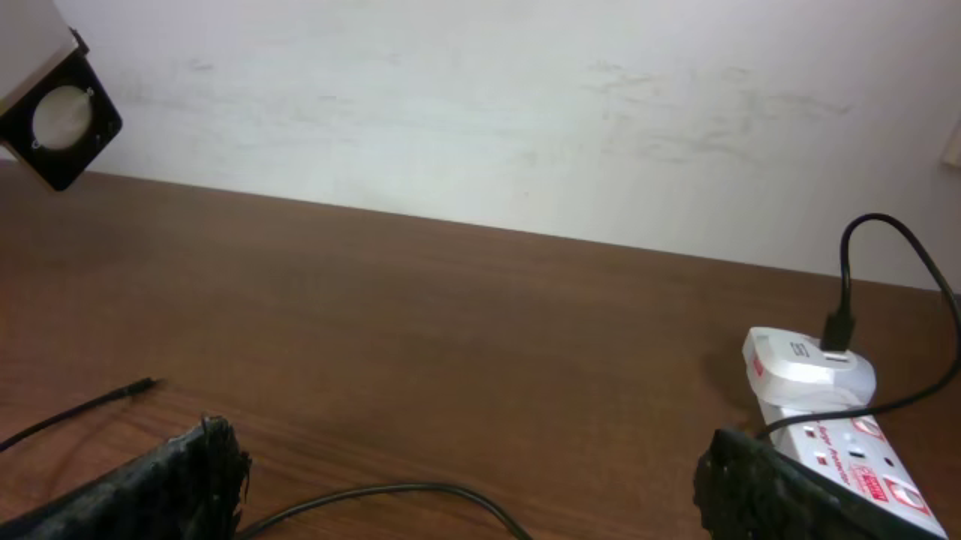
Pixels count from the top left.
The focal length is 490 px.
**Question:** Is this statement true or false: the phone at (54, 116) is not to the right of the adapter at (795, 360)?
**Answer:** true

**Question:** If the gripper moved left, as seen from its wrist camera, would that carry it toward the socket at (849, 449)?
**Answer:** no

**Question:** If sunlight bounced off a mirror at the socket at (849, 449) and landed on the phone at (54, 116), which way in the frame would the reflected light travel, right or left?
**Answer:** left

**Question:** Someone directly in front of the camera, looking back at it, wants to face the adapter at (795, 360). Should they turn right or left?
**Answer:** left

